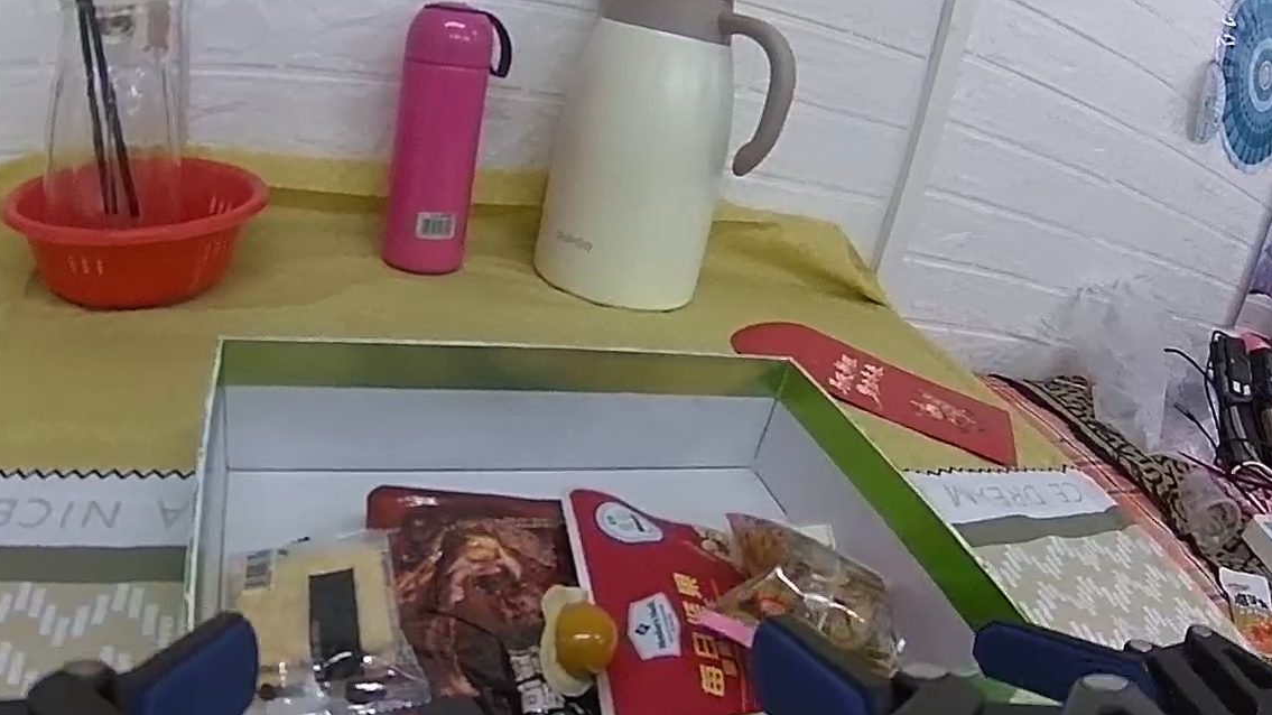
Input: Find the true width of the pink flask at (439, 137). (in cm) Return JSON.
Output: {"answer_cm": 6.3}
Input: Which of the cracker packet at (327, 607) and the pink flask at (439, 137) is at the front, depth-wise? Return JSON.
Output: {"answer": "cracker packet"}
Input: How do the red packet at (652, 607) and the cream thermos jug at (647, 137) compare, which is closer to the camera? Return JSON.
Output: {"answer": "red packet"}
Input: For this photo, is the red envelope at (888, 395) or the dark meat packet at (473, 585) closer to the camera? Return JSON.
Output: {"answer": "dark meat packet"}
